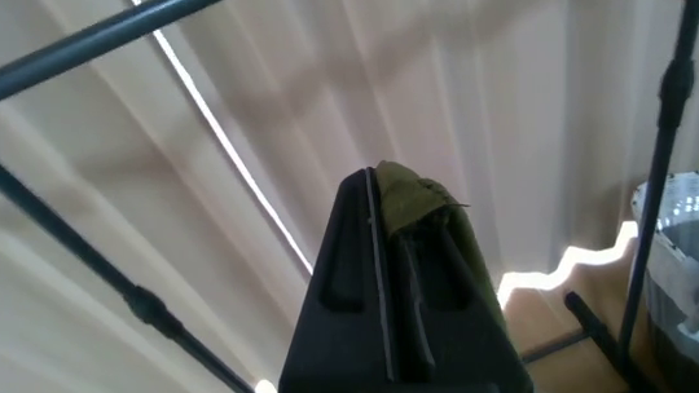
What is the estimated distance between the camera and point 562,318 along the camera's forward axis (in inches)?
44.66

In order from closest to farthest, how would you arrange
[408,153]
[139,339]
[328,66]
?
[328,66], [408,153], [139,339]

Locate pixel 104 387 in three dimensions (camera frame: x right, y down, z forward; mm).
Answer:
(-638, 497, 1071)

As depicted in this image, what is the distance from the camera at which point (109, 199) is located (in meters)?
0.718

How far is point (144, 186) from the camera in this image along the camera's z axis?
2.409ft

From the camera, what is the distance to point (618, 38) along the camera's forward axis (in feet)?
2.539

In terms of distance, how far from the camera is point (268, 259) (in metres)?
0.920

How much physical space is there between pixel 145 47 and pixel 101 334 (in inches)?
28.08

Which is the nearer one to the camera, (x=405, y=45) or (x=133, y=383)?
(x=405, y=45)

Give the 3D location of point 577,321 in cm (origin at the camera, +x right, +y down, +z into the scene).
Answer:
(60.7, 33.3, 111.5)

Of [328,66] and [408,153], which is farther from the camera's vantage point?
[408,153]

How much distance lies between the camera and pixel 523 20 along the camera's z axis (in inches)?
28.31

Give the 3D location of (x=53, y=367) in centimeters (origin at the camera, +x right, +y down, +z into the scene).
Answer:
(-70.9, 41.2, 98.7)

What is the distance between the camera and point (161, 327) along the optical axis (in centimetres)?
53.0

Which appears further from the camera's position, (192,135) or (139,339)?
(139,339)

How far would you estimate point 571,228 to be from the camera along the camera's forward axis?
1095mm

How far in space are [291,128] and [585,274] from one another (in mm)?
949

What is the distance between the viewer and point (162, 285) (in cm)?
87.9

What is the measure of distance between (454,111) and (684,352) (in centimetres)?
67.7

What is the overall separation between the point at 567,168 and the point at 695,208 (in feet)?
0.821

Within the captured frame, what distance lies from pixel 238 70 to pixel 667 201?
0.873 metres

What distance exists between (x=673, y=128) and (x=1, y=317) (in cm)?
124.4

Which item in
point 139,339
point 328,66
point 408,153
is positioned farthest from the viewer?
point 139,339
